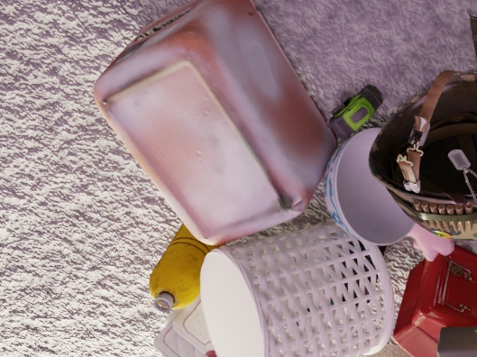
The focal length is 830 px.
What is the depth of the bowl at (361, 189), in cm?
103.9
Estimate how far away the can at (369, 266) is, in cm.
114.7
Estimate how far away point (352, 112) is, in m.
0.989
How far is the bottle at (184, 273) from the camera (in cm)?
114.0
